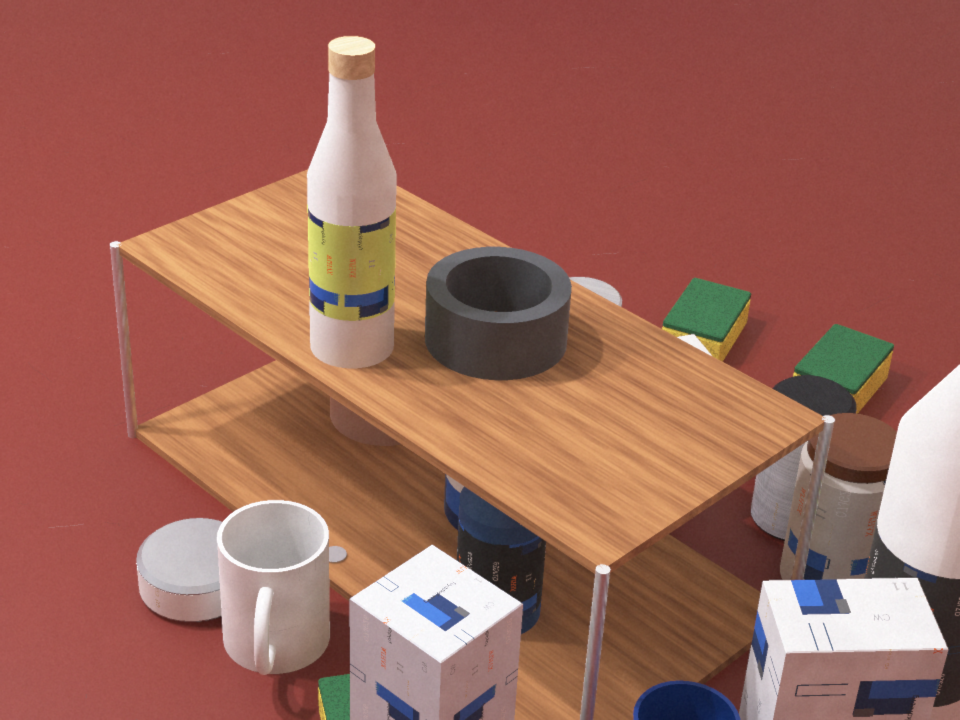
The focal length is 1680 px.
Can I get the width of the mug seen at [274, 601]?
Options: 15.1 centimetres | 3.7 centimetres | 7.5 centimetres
7.5 centimetres
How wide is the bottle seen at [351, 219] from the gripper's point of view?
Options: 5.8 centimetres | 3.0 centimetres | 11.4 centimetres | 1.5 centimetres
5.8 centimetres
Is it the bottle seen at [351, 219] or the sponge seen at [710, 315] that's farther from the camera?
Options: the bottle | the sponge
the sponge
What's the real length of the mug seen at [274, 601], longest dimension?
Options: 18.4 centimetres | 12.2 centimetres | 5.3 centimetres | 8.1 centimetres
12.2 centimetres
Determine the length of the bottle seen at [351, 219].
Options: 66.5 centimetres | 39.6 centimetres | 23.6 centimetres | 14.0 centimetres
23.6 centimetres
